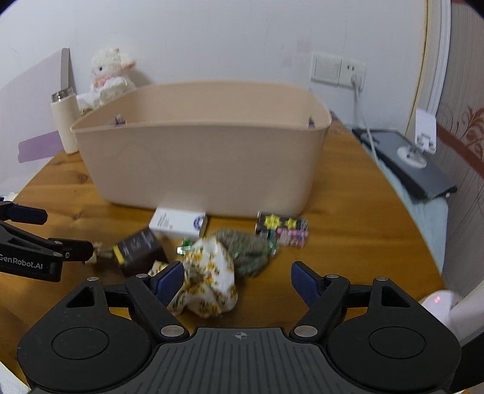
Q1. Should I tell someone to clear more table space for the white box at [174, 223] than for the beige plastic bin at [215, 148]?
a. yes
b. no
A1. b. no

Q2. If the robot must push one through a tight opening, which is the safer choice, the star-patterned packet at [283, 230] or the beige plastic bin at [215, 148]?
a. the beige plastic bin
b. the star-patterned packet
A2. b. the star-patterned packet

